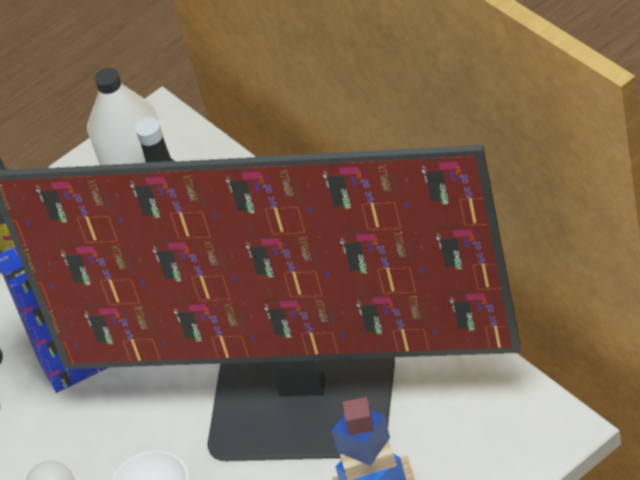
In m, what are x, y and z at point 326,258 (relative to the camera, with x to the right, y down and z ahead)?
(0.007, 0.021, 2.748)

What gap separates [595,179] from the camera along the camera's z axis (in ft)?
8.70

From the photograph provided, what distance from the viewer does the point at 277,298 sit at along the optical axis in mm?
2810

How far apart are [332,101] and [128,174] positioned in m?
0.49

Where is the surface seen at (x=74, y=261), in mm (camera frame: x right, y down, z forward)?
(-282, 25, 2797)

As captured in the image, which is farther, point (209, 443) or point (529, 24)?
point (209, 443)

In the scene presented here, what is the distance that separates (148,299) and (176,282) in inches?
1.92

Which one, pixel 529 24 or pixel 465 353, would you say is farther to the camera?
pixel 465 353

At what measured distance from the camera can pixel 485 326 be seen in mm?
2810

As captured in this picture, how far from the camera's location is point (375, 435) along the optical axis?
272.1 centimetres

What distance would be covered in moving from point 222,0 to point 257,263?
54.9 centimetres

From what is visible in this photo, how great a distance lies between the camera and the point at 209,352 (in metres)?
2.90

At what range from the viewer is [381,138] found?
10.006ft

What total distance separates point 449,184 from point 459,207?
0.04 metres

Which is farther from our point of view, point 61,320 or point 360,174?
point 61,320

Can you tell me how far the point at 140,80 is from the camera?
4536 millimetres

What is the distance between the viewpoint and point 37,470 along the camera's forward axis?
9.485 feet
